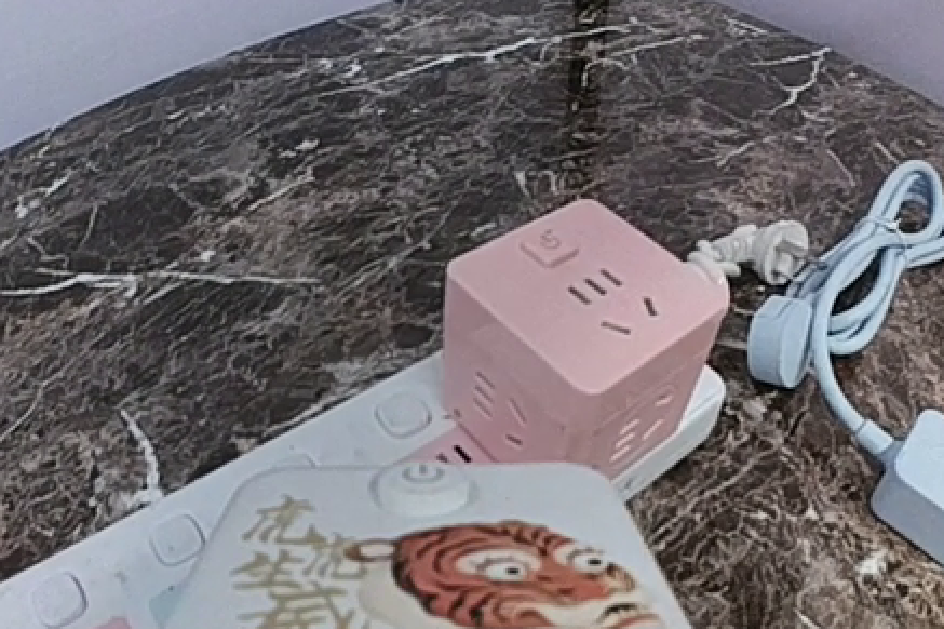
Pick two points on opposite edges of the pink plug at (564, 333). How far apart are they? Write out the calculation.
Real span ~ 7.5 cm
Edges: (445, 318), (707, 353)
Span in pixels = sqrt((707 - 445)**2 + (353 - 318)**2) = 264 px
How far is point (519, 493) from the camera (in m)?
0.096
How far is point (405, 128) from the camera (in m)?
0.433
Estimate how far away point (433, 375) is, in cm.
25.5
